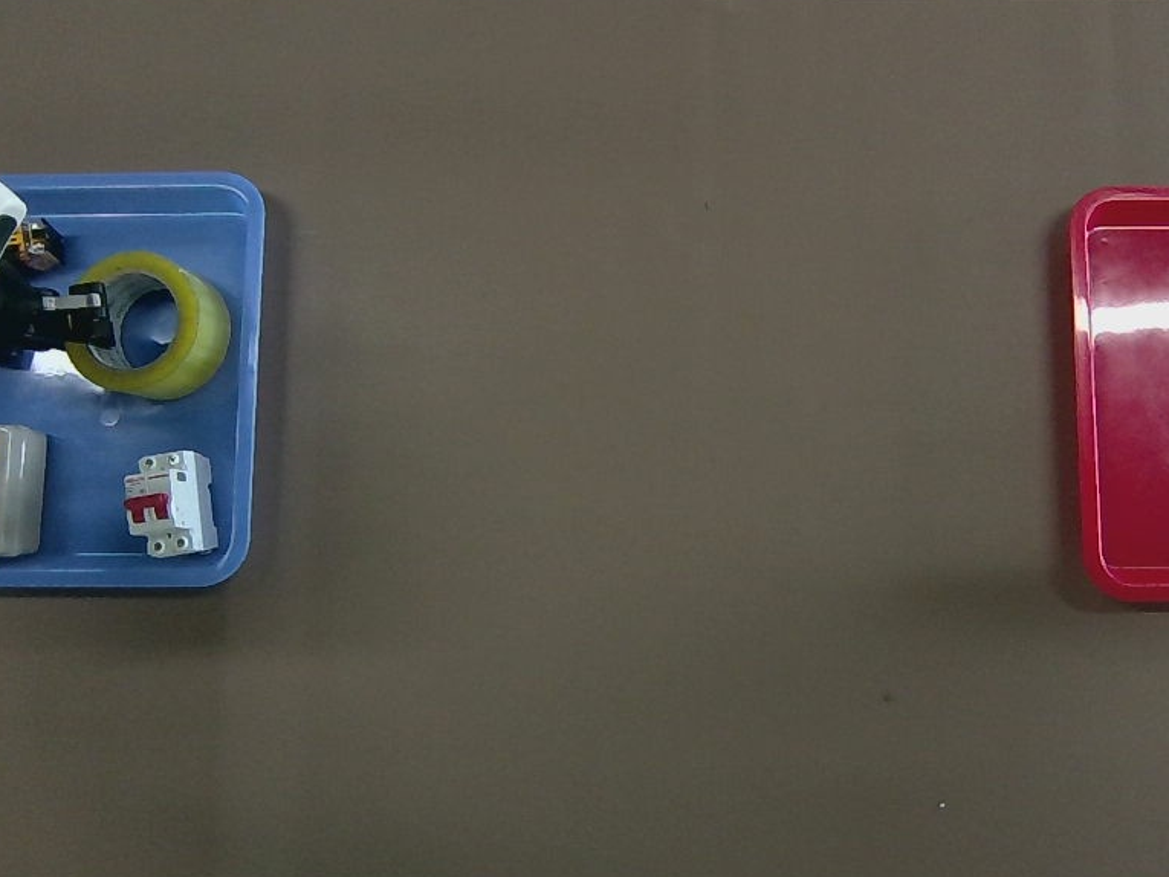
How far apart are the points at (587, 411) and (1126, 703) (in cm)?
49.3
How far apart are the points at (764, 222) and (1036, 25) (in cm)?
29.1
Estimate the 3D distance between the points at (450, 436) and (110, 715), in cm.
34.5
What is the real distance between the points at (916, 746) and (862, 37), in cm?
59.0
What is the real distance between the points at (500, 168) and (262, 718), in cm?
48.6
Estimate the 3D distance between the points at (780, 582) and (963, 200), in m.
0.355
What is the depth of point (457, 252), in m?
0.877
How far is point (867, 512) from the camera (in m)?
0.848
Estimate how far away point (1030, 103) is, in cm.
88.7
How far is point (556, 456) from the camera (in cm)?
85.5
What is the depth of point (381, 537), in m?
0.848
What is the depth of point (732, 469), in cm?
85.1
